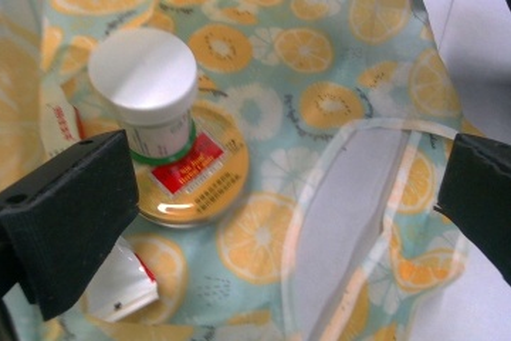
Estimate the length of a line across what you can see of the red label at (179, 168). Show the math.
Actual span ≈ 3.4 cm
Endpoints: (162, 182), (213, 144)
Span in the image = √((213 - 162)² + (182 - 144)²) = 64 px
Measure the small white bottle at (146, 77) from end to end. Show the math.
Actual span ≈ 6.0 cm
Endpoints: (120, 30), (187, 149)
Span in the image = √((187 - 120)² + (149 - 30)²) = 137 px
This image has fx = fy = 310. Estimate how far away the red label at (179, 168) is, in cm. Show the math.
Distance from the camera = focal length × actual span / span in the image = 310 × 3.4 / 64 = 16.5 cm
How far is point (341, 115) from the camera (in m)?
0.219
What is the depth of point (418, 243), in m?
0.193
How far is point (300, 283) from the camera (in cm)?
17.1
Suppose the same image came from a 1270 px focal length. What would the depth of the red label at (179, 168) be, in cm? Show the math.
Distance from the camera = focal length × actual span / span in the image = 1270 × 3.4 / 64 = 67.5 cm
